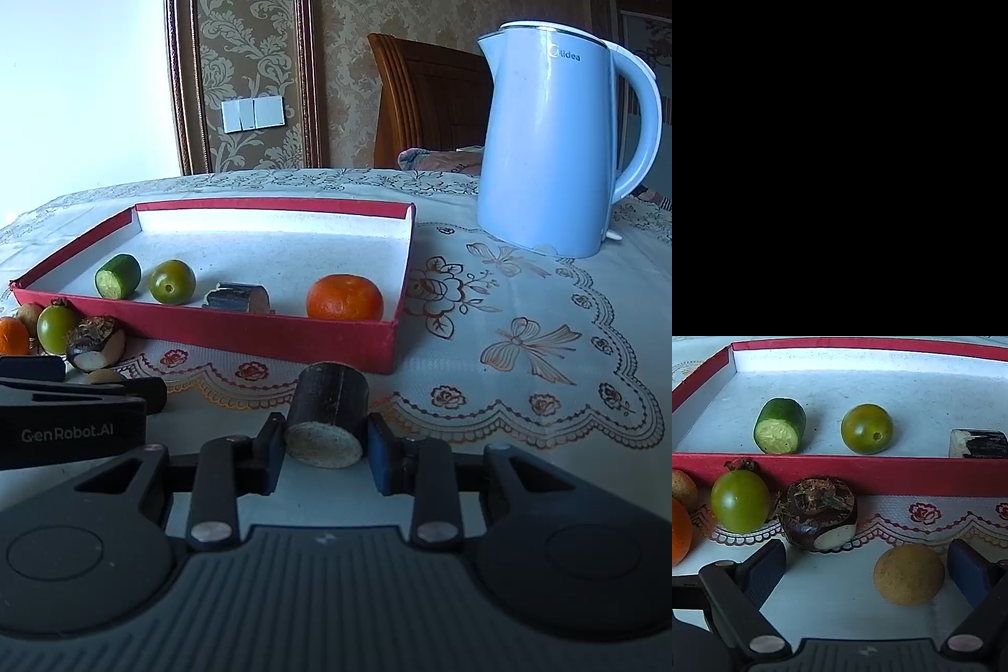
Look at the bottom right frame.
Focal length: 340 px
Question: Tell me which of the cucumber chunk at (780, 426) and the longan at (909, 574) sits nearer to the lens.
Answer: longan

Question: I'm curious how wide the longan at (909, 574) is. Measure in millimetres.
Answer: 31

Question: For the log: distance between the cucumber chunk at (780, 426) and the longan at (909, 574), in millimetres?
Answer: 127

